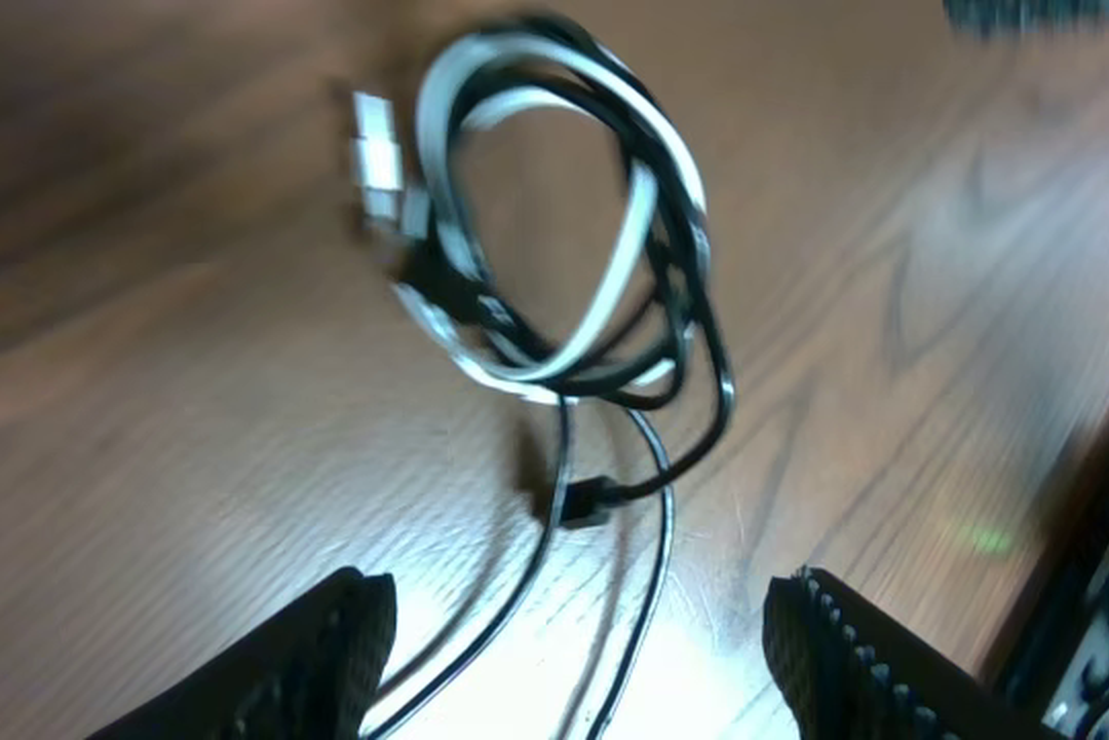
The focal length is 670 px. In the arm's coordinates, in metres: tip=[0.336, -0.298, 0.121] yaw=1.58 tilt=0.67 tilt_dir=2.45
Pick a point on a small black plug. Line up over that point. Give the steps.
Small black plug: at (590, 494)
Going straight down, the gripper lands at: (396, 491)
Error right in the picture ~ 0.067 m
Error up in the picture ~ -0.006 m
Picture right, in the arm's axes = (cos(yaw), sin(yaw)) = (cos(1.58), sin(1.58)) = (-0.009, 1.000)
Picture up, in the arm's axes = (-sin(yaw), cos(yaw)) = (-1.000, -0.009)
Move = error right * picture right + error up * picture up = 0.067 * (-0.009, 1.000) + (-0.006) * (-1.000, -0.009) = (0.005, 0.067) m
Target = tip + move = (0.336, -0.298) + (0.005, 0.067) = (0.341, -0.231) m
Distance to move = sqrt(0.005**2 + 0.067**2) = 0.067 m
Lined up to begin with (within 0.02 m)? 0.067 >= 0.02, so no
